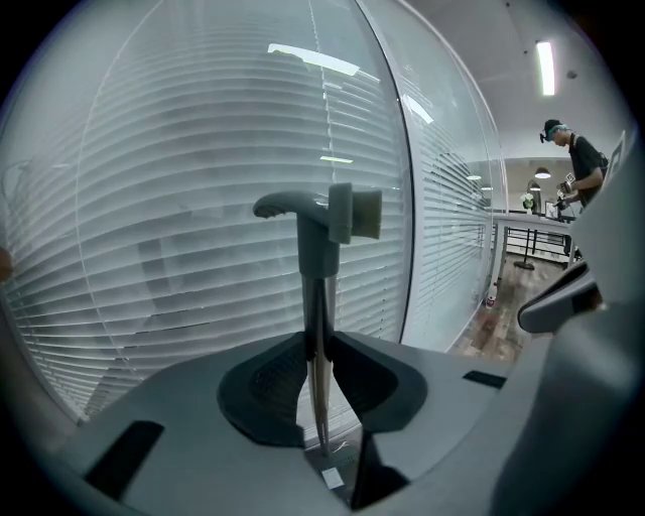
Input: What's the depth to the spot at (233,328)?
(A) 149 millimetres
(B) 79 millimetres
(C) 283 millimetres
(D) 536 millimetres
Output: A
Input: What's the depth to the spot at (323,261)?
(A) 90 millimetres
(B) 127 millimetres
Output: A
Input: What's the depth to the spot at (215,268)?
(A) 275 millimetres
(B) 131 millimetres
Output: B
